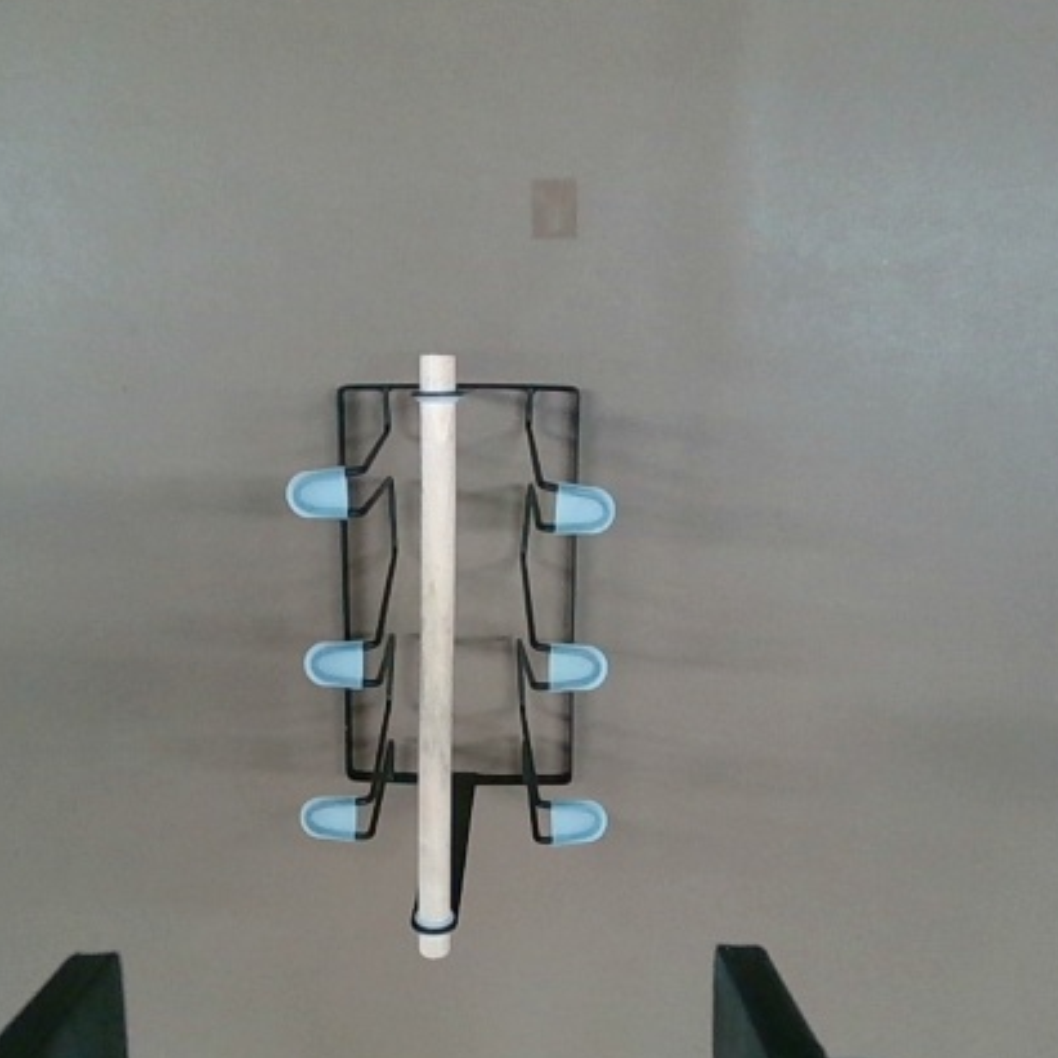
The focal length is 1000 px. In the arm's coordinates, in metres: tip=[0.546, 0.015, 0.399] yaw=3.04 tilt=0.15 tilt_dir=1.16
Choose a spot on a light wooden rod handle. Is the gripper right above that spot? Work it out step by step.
Light wooden rod handle: at (433, 660)
Going straight down, the gripper lands at: (500, 535)
Gap right in the picture: about -0.022 m
Gap up in the picture: about -0.019 m
Picture right, in the arm's axes = (cos(yaw), sin(yaw)) = (cos(3.04), sin(3.04)) = (-0.995, 0.101)
Picture up, in the arm's axes = (-sin(yaw), cos(yaw)) = (-0.101, -0.995)
Move = gap right * picture right + gap up * picture up = -0.022 * (-0.995, 0.101) + (-0.019) * (-0.101, -0.995) = (0.024, 0.017) m
Goal = tip + move = (0.546, 0.015) + (0.024, 0.017) = (0.570, 0.032) m
Distance to move = sqrt(0.024^2 + 0.017^2) = 0.029 m
Lined up (within 0.02 m)? 0.029 >= 0.02, so no
